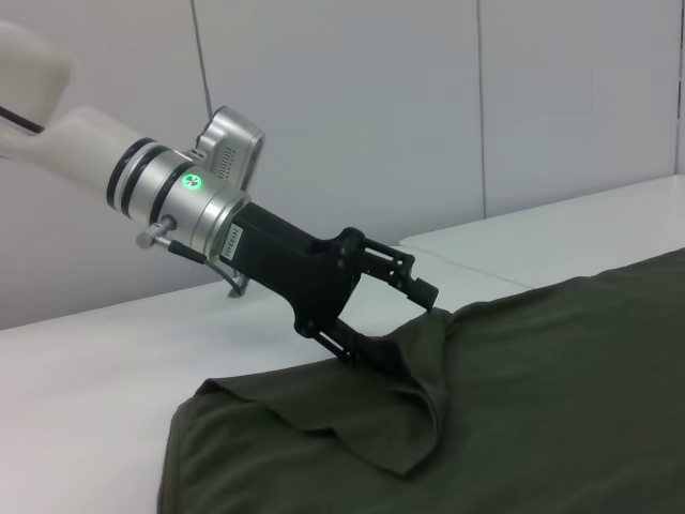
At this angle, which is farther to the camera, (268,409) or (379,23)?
(379,23)

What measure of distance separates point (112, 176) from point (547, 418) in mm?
337

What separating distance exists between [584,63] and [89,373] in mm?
836

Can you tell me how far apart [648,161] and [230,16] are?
730mm

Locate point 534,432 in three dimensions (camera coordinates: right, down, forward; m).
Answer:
(0.111, 0.104, 0.392)

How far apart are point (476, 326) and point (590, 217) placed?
44.1 cm

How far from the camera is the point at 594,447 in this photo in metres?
0.372

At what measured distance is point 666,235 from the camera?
0.793 metres

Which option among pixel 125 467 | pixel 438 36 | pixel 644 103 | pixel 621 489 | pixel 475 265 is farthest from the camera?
pixel 644 103

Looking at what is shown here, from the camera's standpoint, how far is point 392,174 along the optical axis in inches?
36.16

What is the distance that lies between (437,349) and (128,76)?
0.503 m

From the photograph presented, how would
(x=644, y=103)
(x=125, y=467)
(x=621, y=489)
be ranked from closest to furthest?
(x=621, y=489)
(x=125, y=467)
(x=644, y=103)

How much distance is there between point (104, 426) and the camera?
462 millimetres

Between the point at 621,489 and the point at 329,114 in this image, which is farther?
the point at 329,114

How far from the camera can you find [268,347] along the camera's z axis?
574 millimetres

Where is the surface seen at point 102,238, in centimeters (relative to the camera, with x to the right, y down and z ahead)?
(-29.6, -2.4, 78.3)

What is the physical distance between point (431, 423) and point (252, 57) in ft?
1.848

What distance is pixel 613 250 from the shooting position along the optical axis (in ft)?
2.478

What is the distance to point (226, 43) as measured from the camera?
796 millimetres

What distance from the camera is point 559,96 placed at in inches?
39.38

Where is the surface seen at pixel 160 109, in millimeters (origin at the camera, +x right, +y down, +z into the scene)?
(-227, -178, 783)

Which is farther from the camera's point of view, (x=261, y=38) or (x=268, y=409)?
(x=261, y=38)

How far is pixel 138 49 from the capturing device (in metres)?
0.761
